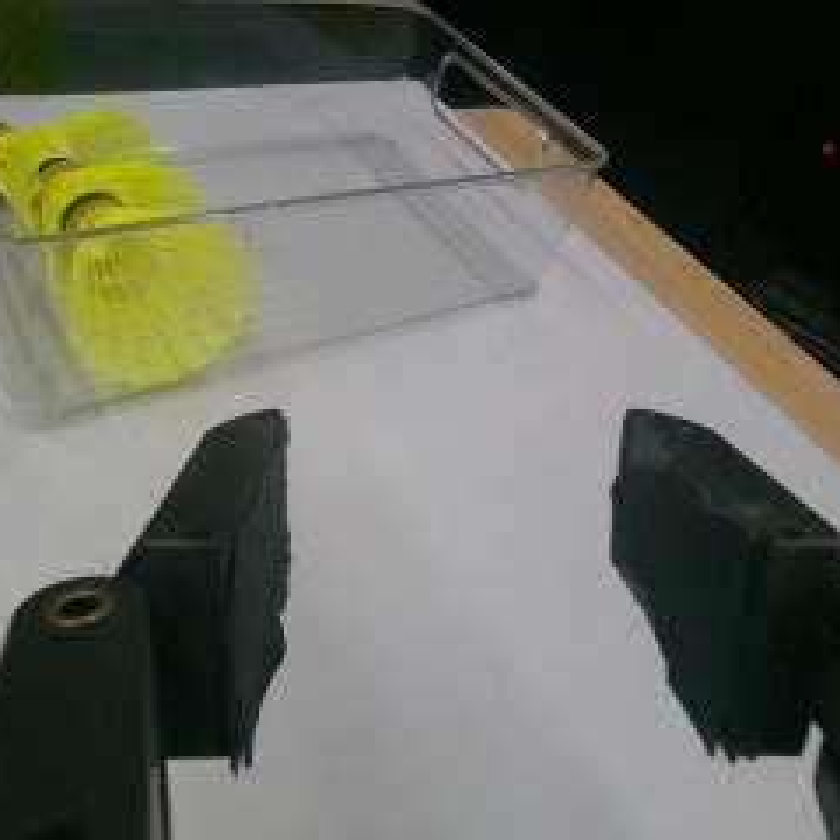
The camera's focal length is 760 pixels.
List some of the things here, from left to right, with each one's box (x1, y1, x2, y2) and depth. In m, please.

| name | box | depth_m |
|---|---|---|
| yellow shuttlecock | [35, 158, 203, 294] | 0.272 |
| yellow shuttlecock | [60, 196, 252, 388] | 0.245 |

